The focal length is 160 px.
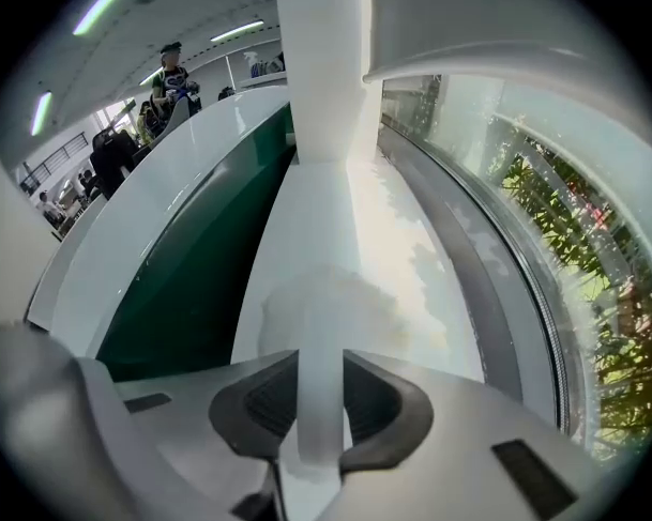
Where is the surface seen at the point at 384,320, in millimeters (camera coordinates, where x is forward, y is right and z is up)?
(157, 62, -62)

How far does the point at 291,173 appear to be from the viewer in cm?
34.5

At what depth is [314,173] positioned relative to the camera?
340 millimetres

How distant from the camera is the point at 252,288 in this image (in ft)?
0.614

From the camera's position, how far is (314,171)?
1.136 feet

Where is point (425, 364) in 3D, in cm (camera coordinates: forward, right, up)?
(13.4, 10.3, -10.7)

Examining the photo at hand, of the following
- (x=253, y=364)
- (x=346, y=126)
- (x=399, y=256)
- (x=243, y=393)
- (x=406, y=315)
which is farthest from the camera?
(x=346, y=126)

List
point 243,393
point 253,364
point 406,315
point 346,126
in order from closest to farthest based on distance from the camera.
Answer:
point 243,393 → point 253,364 → point 406,315 → point 346,126

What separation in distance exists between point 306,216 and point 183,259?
18.1 centimetres

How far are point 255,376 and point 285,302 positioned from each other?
0.371 feet

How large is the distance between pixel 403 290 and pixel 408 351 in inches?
2.69

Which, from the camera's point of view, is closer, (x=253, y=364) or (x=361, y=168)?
(x=253, y=364)

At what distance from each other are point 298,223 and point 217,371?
0.715 ft

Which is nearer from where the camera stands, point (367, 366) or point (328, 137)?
point (367, 366)

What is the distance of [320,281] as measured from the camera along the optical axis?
187mm

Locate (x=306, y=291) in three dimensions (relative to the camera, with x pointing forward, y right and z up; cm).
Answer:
(18.0, -2.2, -3.5)

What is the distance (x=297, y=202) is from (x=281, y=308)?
188 millimetres

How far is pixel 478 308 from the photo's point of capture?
0.145m

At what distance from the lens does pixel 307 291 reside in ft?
0.590

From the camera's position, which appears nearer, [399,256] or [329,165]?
[399,256]

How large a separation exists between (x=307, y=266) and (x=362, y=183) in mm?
220

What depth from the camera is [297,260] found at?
8.11 inches

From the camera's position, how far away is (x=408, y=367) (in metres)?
0.067
